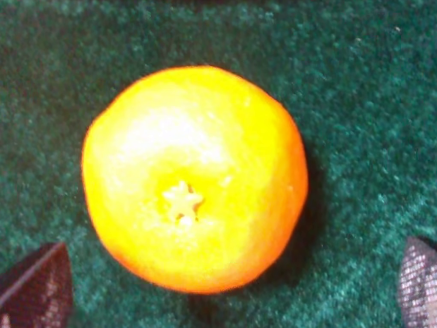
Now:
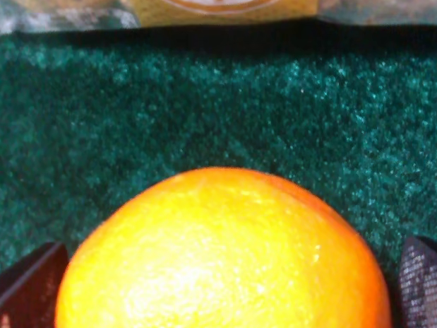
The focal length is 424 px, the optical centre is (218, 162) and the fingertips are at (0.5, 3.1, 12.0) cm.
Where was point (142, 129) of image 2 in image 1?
[138, 58]
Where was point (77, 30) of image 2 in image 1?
out of view
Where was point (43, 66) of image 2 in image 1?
[66, 13]
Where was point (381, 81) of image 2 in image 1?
[304, 14]
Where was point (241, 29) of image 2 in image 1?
out of view
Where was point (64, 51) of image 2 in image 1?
[82, 2]
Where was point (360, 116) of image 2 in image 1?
[291, 41]
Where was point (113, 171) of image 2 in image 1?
[117, 90]
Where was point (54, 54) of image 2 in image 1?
[74, 4]
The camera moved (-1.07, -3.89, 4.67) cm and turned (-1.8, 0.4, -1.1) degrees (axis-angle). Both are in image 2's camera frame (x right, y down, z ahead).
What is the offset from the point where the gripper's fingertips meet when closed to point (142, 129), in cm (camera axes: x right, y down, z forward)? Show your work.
In image 1: (138, 58)
Lens distortion: small
Without the rotation = (138, 58) rotated by (1.8, -0.4, 1.1) degrees = (136, 42)
Disparity in y = 42 − 129 = -87 px
Pixels from centre = 42 − 162 = -120 px
Depth = (focal length × move down − pixels from centre × move ahead) ÷ disparity = (424 × (-3.89) − (-120) × 4.67) ÷ (-87) = (-1649.36 − (-560.4)) ÷ (-87) = -1088.96 ÷ (-87) = 12.5 cm
Right of the camera = (x − centre x) × depth ÷ focal length = (142 − 218) × 12.5 ÷ 424 = -2.2 cm
Down from the camera = (y − centre y) × depth ÷ focal length = (129 − 162) × 12.5 ÷ 424 = -1.0 cm
Offset = (right, down, depth) − fingertips = (-2.2, -1.0, 12.5) − (0.5, 3.1, 12.0) = (-2.7, -4.1, 0.5) cm
Between the fingers? no
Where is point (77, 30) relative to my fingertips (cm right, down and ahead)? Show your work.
In image 1: out of view, so can't triangulate
Depth by eye ≈ 11.4 cm
Right of the camera = (x − centre x) × depth ÷ focal length = (77 − 218) × 11.4 ÷ 424 = -3.8 cm
Down from the camera = (y − centre y) × depth ÷ focal length = (30 − 162) × 11.4 ÷ 424 = -3.5 cm
Offset = (right, down, depth) − fingertips = (-3.8, -3.5, 11.4) − (0.5, 3.1, 12.0) = (-4.3, -6.6, -0.6) cm
Between the fingers? no
